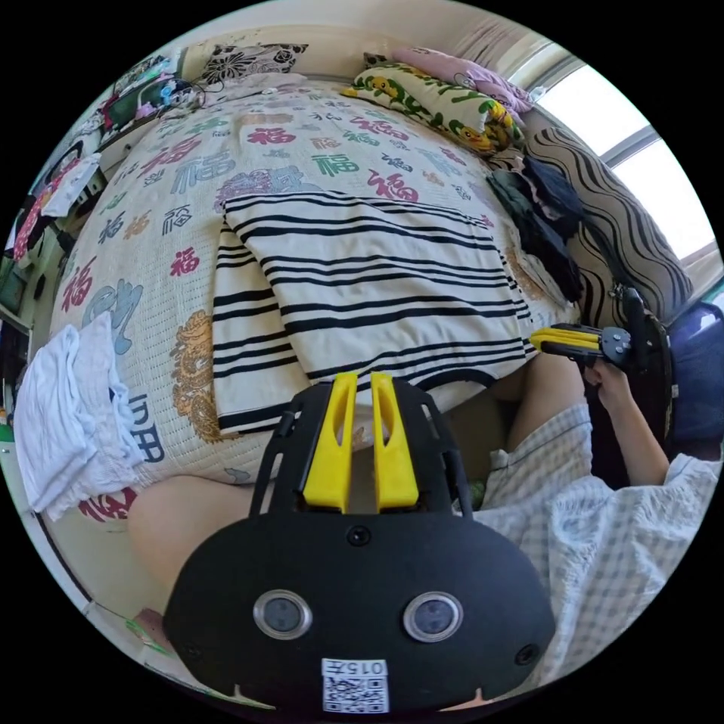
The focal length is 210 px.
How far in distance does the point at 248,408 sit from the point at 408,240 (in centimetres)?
34.5

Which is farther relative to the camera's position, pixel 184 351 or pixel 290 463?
pixel 184 351

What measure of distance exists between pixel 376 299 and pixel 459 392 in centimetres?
19.4

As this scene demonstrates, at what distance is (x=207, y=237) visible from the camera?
0.789 ft

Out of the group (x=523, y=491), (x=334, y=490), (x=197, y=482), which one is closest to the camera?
(x=334, y=490)

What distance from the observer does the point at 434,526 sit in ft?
0.146

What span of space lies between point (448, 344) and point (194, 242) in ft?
1.390

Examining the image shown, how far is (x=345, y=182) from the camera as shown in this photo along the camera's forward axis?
0.336m

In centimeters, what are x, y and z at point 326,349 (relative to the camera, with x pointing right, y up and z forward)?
(-4.2, 1.4, 24.6)

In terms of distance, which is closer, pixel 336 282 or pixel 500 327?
pixel 336 282

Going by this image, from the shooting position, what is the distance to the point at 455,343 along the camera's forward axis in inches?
12.21

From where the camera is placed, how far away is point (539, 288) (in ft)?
1.545

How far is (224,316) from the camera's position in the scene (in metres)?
0.225

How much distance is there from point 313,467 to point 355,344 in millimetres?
204

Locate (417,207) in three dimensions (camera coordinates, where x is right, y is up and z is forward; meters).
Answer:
(0.107, 0.301, 0.342)

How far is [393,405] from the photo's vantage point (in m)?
0.096

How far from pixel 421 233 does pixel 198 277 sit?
1.208ft

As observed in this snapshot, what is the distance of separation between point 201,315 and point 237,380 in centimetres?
10.5

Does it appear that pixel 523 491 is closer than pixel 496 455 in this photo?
Yes

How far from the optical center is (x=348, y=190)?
0.333 metres

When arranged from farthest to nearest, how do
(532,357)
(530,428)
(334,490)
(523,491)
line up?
(532,357), (530,428), (523,491), (334,490)

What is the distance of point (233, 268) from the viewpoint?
241 millimetres

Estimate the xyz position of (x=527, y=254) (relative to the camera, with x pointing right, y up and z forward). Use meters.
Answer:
(0.452, 0.299, 0.430)
